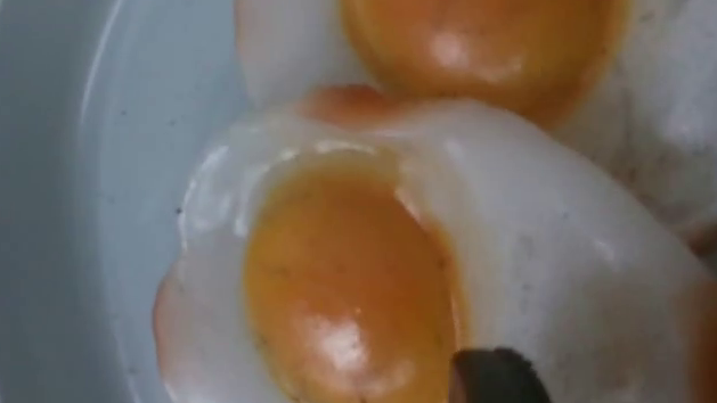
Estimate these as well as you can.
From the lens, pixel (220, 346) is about 0.16 m away.
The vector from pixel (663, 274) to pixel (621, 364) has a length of 0.01 m.
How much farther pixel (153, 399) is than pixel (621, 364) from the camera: 0.08 m.
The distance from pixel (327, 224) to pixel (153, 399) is 0.08 m.
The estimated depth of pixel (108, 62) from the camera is 0.19 m.
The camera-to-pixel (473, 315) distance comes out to 0.14 m.
